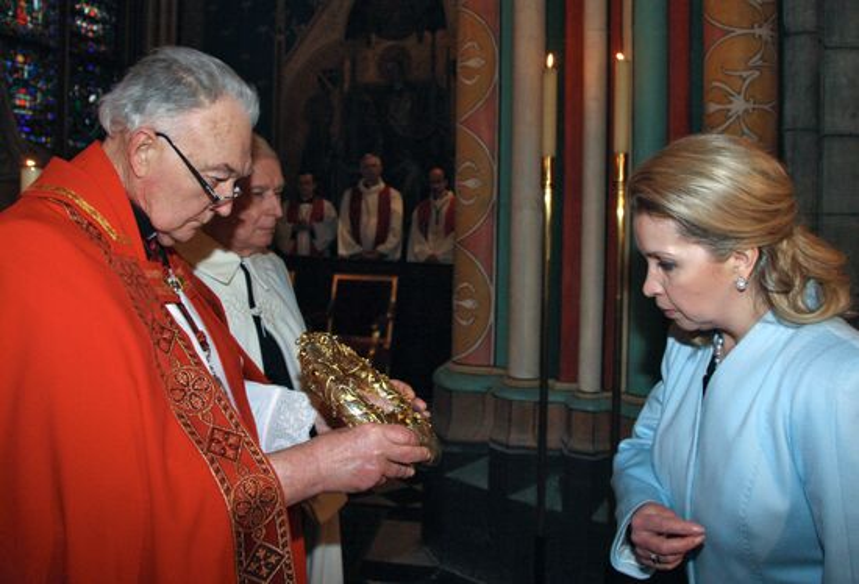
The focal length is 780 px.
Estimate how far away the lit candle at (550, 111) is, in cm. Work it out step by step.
Opposite edges: (551, 52), (548, 158)
Actual size ~ 39.9 cm
Apparent size = sqrt((551 - 548)**2 + (158 - 52)**2) = 106 px
Distance from the camera = focal length * actual size / apparent size = 780 * 39.9 / 106 = 293.6 cm
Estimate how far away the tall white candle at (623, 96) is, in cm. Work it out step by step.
Opposite edges: (622, 53), (622, 153)
Actual size ~ 36.0 cm
Apparent size = 153 - 53 = 100 px
Distance from the camera = focal length * actual size / apparent size = 780 * 36.0 / 100 = 280.8 cm
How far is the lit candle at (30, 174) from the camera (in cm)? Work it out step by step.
Opposite edges: (37, 161), (20, 191)
Actual size ~ 8.5 cm
Apparent size = sqrt((37 - 20)**2 + (191 - 161)**2) = 34 px
Distance from the camera = focal length * actual size / apparent size = 780 * 8.5 / 34 = 195.0 cm
